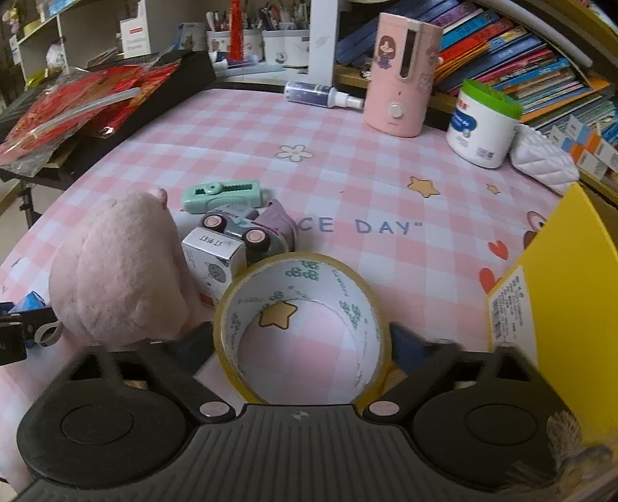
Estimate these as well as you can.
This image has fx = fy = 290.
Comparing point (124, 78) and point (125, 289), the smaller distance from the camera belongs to point (125, 289).
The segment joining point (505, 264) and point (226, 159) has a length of 12 in.
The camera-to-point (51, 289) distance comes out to 4 in.
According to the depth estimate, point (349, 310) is 6 in from the camera.
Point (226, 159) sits 11 in from the camera.
